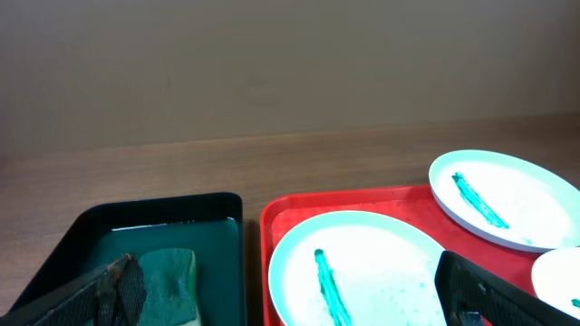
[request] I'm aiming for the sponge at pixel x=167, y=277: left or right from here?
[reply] For the sponge at pixel x=167, y=277, it's left.
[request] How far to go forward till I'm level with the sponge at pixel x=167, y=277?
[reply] Roughly 0.124 meters ahead of the tips.
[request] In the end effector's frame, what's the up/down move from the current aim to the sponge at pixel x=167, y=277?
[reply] Approximately 0.140 meters down.
